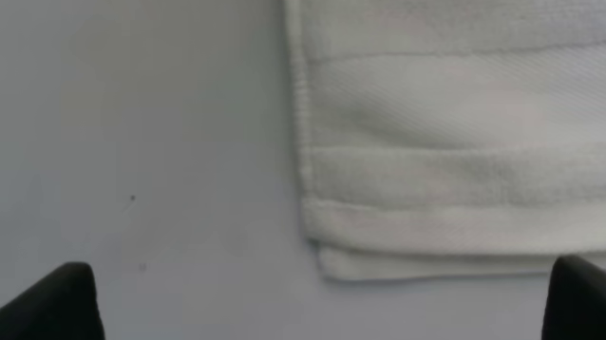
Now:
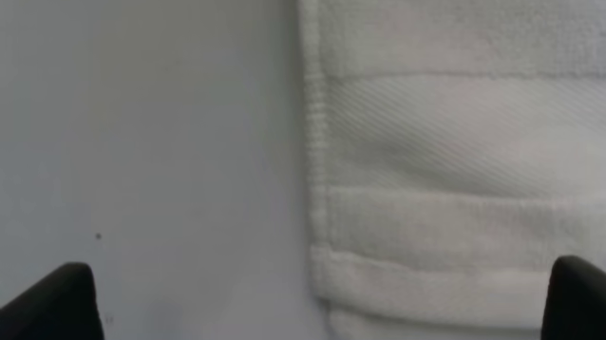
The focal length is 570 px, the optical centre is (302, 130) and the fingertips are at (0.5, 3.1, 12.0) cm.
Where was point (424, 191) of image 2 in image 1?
[387, 147]
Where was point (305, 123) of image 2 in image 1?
[292, 98]
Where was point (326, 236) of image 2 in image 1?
[312, 188]
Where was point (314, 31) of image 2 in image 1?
[297, 24]
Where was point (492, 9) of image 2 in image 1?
[435, 1]
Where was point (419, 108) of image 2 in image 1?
[381, 82]
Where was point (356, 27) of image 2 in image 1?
[330, 20]
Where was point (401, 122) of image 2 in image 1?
[367, 93]
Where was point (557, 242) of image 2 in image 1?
[492, 183]
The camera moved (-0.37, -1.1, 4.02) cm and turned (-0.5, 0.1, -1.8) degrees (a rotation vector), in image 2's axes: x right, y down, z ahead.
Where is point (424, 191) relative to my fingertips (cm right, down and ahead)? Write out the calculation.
In image 1: (387, 147)
Lens distortion: small
With the camera's turn undone = (387, 147) rotated by (0.5, -0.1, 1.8) degrees = (385, 145)
Parallax in y = 145 − 191 = -46 px
Pixels from centre = 145 − 130 = 15 px
Depth = (focal length × move down − pixels from centre × move ahead) / parallax = (570 × (-1.1) − 15 × 4.02) / (-46) = (-627 − 60.3) / (-46) = -687.3 / (-46) = 14.9 cm
Right of the camera = (x − centre x) × depth / focal length = (424 − 302) × 14.9 / 570 = 3.2 cm
Down from the camera = (y − centre y) × depth / focal length = (191 − 130) × 14.9 / 570 = 1.6 cm
From the fingertips = (right, down, depth) − fingertips = (3.2, 1.6, 14.9) − (0.5, 3.1, 12.0) = (2.7, -1.5, 2.9) cm
Between the fingers? no
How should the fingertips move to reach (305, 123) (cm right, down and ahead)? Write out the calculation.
In image 1: (292, 98)
Lens distortion: small
With the camera's turn undone = (292, 98) rotated by (0.5, -0.1, 1.8) degrees = (292, 93)
Parallax in y = 93 − 123 = -30 px
Pixels from centre = 93 − 130 = -37 px
Depth = (focal length × move down − pixels from centre × move ahead) / parallax = (570 × (-1.1) − (-37) × 4.02) / (-30) = (-627 − (-148.74)) / (-30) = -478.26 / (-30) = 15.9 cm
Right of the camera = (x − centre x) × depth / focal length = (305 − 302) × 15.9 / 570 = 0.1 cm
Down from the camera = (y − centre y) × depth / focal length = (123 − 130) × 15.9 / 570 = -0.2 cm
From the fingertips = (right, down, depth) − fingertips = (0.1, -0.2, 15.9) − (0.5, 3.1, 12.0) = (-0.4, -3.3, 3.9) cm
Between the fingers? no
